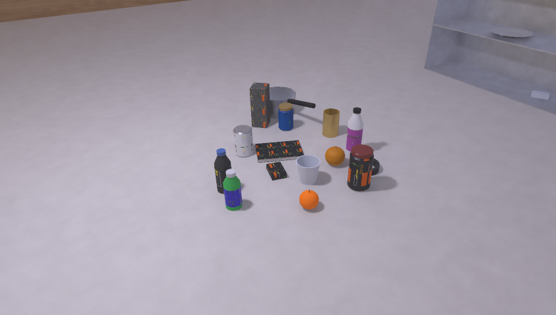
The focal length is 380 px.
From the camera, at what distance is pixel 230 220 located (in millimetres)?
1205

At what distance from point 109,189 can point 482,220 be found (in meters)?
1.244

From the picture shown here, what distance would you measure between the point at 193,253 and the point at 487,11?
2135 mm

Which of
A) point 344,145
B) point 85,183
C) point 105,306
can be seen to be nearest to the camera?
point 105,306

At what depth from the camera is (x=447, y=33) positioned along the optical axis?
2.310 meters

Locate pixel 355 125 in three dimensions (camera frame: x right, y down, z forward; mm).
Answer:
(292, -123, 1451)

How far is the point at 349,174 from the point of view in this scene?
1.307 m

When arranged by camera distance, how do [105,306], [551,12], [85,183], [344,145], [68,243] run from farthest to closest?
[551,12]
[344,145]
[85,183]
[68,243]
[105,306]

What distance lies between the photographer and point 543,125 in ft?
5.574

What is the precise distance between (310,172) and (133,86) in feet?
4.484

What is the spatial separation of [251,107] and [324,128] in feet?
1.092

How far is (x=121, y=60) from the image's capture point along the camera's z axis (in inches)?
102.93

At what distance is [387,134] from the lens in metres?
1.660

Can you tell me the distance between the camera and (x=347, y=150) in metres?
1.523

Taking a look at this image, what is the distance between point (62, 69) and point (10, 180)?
1306mm

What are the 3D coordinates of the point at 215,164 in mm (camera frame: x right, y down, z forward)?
(-208, 23, 1273)

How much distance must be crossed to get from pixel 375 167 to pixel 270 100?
608 millimetres

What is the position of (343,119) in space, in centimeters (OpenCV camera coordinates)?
(30.8, -17.9, 179.2)

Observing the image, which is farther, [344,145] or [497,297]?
[344,145]

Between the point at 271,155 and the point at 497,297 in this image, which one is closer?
the point at 497,297

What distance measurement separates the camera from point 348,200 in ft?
4.198

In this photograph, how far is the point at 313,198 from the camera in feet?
3.979

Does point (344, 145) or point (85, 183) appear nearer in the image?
point (85, 183)
